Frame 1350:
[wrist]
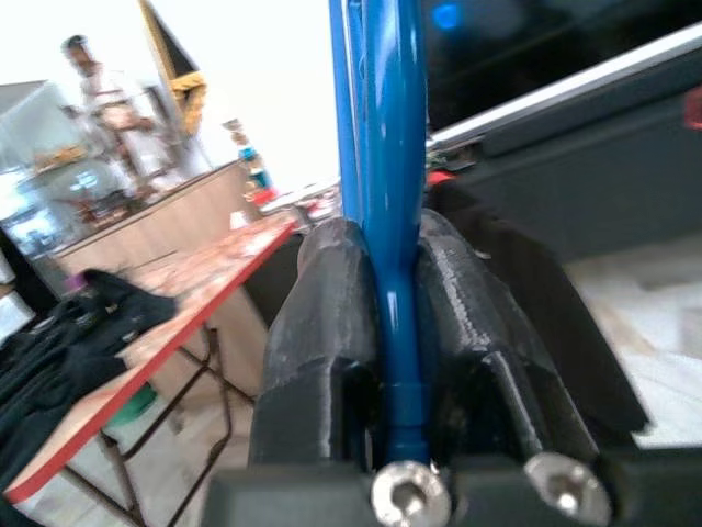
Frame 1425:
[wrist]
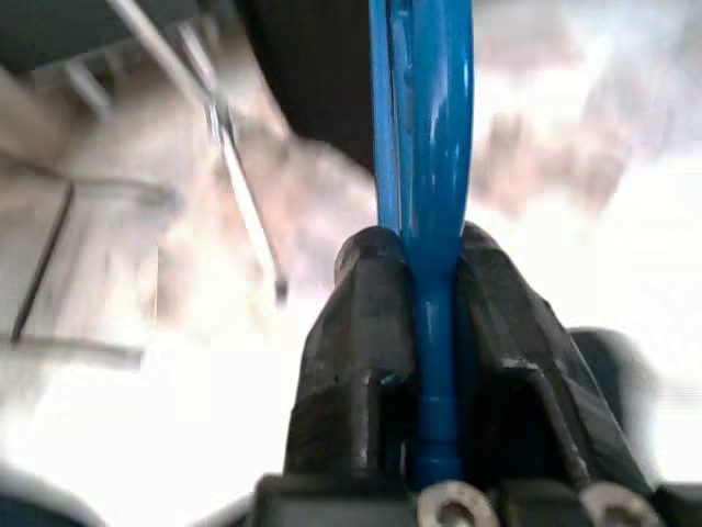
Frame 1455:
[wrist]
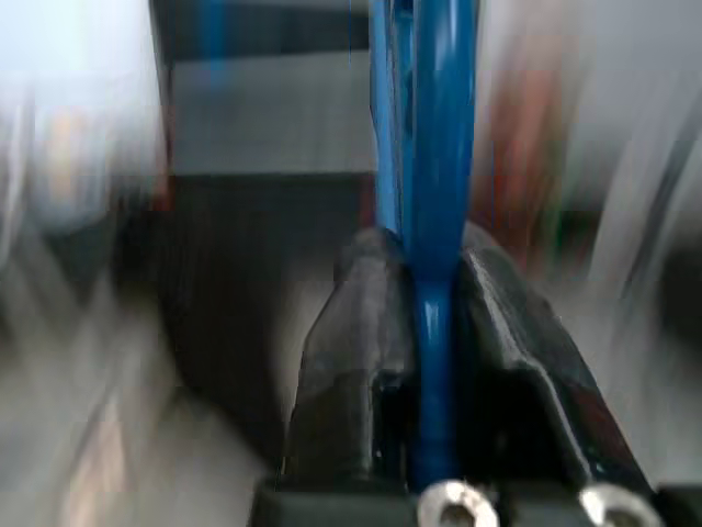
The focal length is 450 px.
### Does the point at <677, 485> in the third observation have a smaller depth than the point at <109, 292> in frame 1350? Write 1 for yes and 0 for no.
1

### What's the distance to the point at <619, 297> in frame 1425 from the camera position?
About 31.8 inches.

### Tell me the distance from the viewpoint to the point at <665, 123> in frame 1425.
About 38.8 inches.

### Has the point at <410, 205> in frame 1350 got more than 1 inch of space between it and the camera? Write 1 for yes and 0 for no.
1

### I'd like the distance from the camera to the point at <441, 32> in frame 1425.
About 2.5 inches.

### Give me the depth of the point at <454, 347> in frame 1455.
About 2.7 inches.

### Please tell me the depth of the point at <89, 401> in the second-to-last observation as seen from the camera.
About 37.0 inches.

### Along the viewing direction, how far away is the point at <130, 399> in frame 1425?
About 36.2 inches.

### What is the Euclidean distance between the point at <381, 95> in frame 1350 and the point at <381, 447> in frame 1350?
About 2.1 inches.

